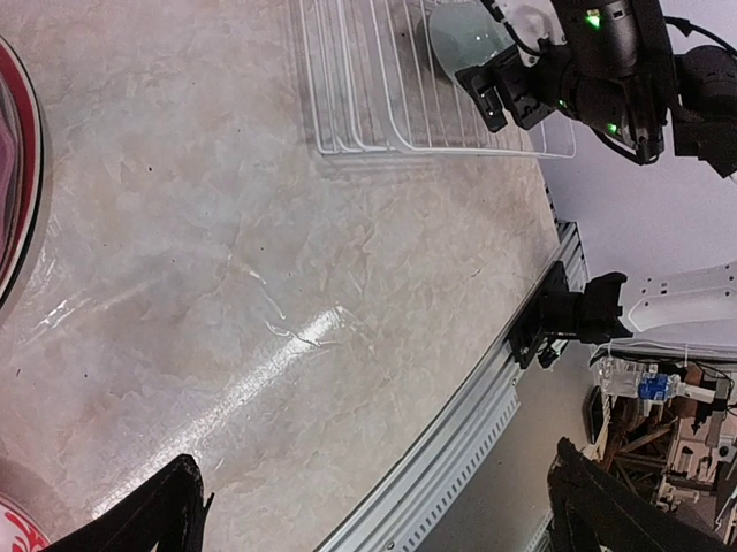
> quick q: pixel (519, 211) under 100 cm from the cam? (yes/no)
yes
> Need depth of pixel (473, 260) from the camera.
47.2 cm
> For the log: distance between pixel (386, 239) and pixel (698, 330)?
67.5 cm
> Compute the depth of pixel (412, 303) in camera coordinates.
40.2 cm
> What's the distance from my viewpoint to pixel (608, 66)?
20.4 cm
> I want to know how far pixel (473, 260) is from pixel (412, 303).
11.6 cm
